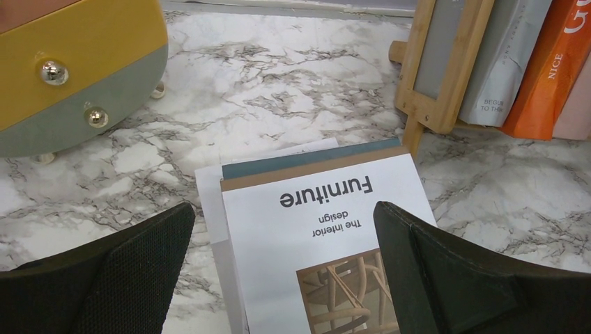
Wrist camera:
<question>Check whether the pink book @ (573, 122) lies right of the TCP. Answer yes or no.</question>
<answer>Yes.</answer>
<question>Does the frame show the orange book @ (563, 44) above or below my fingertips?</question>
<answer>Above.</answer>
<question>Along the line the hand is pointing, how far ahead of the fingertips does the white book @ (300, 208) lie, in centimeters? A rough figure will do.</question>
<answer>4 cm.</answer>
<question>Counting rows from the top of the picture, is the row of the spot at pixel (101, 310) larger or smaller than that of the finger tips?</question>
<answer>Larger.</answer>
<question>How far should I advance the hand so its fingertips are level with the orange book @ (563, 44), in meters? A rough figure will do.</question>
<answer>0.16 m.</answer>
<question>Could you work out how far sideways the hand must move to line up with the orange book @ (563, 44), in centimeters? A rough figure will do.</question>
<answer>Right 24 cm.</answer>
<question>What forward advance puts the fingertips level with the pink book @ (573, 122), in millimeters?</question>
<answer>143 mm.</answer>
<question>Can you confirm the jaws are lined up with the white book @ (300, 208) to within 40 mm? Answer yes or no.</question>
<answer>No.</answer>
